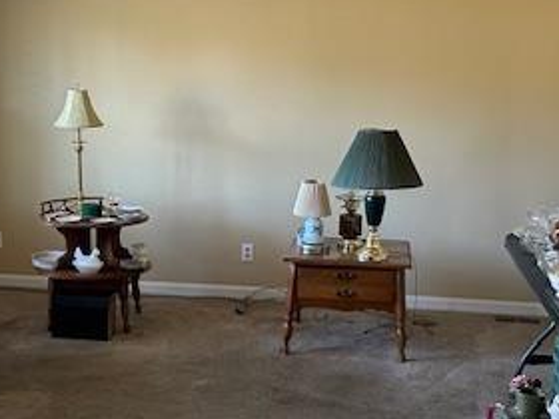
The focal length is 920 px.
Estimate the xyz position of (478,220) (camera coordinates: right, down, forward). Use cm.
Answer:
(119, 7, 564)

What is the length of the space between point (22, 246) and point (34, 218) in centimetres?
21

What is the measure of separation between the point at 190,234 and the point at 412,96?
5.31ft

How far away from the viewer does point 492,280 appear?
18.7ft

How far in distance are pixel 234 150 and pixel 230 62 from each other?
1.76ft

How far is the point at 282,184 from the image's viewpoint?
18.9 feet

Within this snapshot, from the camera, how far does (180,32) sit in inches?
225

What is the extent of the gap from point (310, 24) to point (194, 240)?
1.52m

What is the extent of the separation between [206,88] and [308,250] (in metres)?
1.57

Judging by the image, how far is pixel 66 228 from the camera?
4806mm

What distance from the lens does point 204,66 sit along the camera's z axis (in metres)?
5.72

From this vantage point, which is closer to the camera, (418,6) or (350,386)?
(350,386)

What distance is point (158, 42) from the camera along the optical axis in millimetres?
5731

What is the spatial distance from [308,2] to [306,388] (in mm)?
2505

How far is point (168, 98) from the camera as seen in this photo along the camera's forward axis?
5765mm

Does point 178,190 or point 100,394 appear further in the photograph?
point 178,190

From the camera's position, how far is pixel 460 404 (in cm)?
401

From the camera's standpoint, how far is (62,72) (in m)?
5.82

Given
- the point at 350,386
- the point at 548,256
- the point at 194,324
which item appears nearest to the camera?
the point at 548,256

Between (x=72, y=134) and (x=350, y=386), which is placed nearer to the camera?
(x=350, y=386)

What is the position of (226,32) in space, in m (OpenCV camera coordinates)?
(-0.33, -1.07, 5.68)

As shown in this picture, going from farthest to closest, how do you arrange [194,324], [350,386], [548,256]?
1. [194,324]
2. [350,386]
3. [548,256]

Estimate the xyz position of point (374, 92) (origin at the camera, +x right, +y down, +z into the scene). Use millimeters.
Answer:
(564, -698, 5635)
